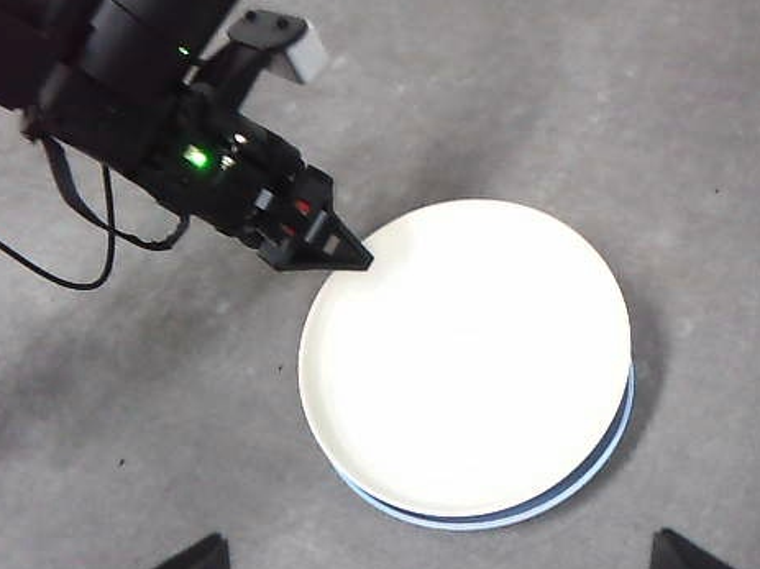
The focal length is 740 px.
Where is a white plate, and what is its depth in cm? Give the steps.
Pixel: (465, 364)
Edges: (345, 476), (586, 244)
Span in pixels = √((586 − 345)² + (476 − 244)²) = 335 px
Physical span ≈ 20.6 cm
Depth = focal length × physical span ÷ span in pixels = 740 × 20.6 ÷ 335 = 45.5 cm
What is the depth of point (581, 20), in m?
0.67
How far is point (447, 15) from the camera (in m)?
0.70
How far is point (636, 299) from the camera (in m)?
0.50
